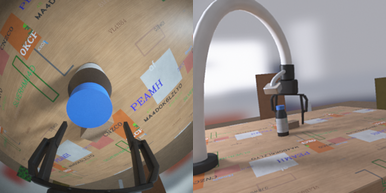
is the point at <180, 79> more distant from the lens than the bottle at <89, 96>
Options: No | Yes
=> Yes
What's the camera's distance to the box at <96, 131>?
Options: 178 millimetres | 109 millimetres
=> 178 millimetres
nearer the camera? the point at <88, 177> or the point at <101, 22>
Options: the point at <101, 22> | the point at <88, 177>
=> the point at <101, 22>
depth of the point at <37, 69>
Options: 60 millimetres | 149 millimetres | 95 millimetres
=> 149 millimetres
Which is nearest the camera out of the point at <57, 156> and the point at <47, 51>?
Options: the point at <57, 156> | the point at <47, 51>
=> the point at <47, 51>
